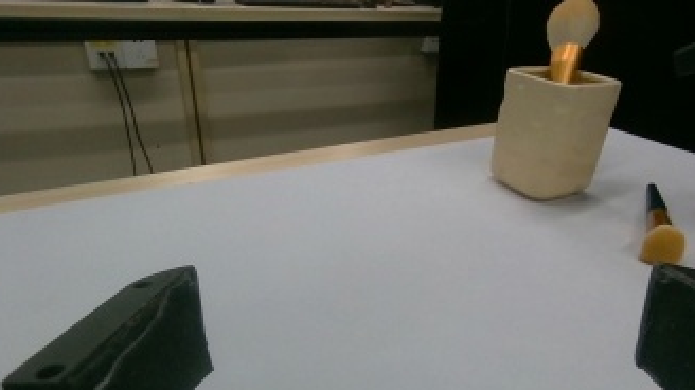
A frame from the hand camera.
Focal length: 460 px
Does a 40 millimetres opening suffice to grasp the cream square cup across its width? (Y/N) N
